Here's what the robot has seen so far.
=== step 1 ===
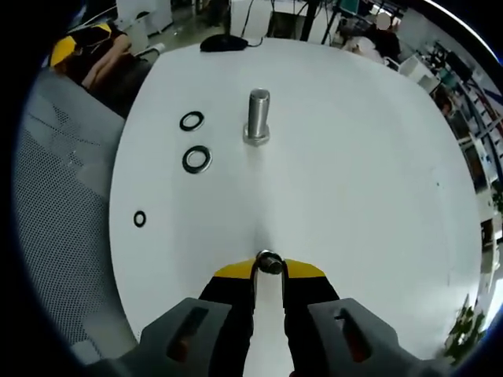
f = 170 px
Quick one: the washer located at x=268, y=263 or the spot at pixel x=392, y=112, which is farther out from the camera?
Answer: That would be the spot at pixel x=392, y=112.
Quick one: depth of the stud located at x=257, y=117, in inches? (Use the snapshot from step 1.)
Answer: Close to 6.2 inches.
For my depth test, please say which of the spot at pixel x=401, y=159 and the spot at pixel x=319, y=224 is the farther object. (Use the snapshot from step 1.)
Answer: I'd go with the spot at pixel x=401, y=159.
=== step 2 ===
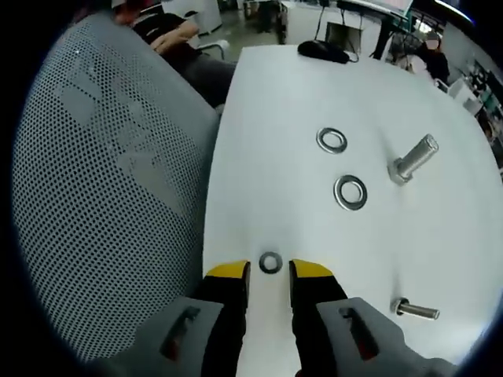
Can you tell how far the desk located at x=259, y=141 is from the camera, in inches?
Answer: Maybe 7.1 inches.
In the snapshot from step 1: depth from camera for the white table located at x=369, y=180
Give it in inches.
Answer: 7.6 inches, roughly.
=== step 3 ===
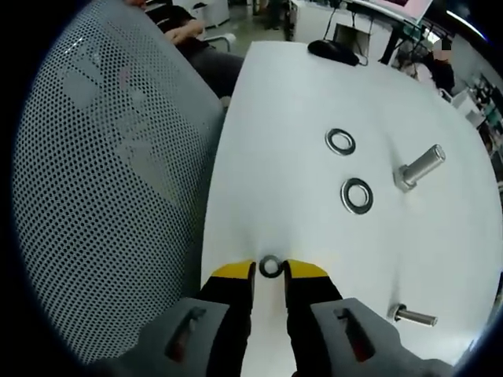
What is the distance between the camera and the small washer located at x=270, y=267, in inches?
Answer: About 4.9 inches.
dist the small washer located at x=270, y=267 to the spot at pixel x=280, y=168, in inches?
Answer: Approximately 3.6 inches.
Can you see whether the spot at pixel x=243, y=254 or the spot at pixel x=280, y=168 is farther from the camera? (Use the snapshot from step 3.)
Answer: That would be the spot at pixel x=280, y=168.
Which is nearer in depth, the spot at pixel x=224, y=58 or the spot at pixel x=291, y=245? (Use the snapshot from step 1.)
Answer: The spot at pixel x=291, y=245 is in front.
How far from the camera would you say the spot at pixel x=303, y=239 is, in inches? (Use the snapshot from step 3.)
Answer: Roughly 5.2 inches from the viewpoint.
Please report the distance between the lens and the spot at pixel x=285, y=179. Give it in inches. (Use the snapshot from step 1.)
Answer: I'd say 7.2 inches.
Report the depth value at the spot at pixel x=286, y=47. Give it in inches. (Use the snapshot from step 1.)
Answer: It's 12.1 inches away.
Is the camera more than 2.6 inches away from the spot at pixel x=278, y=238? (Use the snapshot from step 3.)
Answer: Yes
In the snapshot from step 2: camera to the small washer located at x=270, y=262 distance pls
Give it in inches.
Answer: Its depth is about 5.2 inches.
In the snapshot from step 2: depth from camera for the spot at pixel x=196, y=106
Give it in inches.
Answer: The camera is 6.5 inches from the spot at pixel x=196, y=106.
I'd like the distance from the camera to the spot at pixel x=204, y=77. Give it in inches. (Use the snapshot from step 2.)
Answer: About 22.8 inches.
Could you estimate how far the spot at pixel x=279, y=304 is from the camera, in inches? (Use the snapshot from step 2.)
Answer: 4.5 inches from the camera.
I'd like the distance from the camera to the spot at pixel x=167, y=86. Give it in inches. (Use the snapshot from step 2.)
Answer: Somewhere near 4.8 inches.
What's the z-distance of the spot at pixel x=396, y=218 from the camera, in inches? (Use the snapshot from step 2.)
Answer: Roughly 5.2 inches from the viewpoint.
